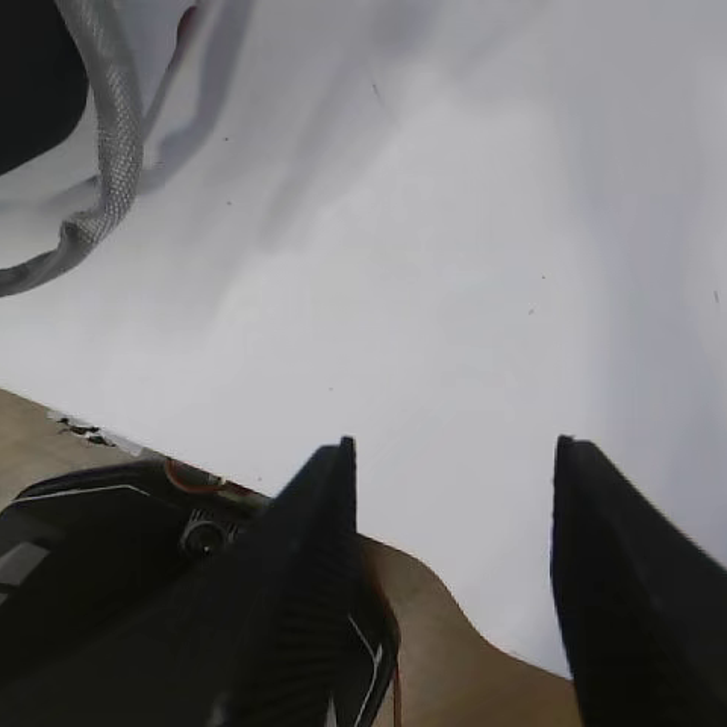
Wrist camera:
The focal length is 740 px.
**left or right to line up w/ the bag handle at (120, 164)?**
left

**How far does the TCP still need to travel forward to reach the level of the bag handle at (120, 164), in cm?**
19.4 cm

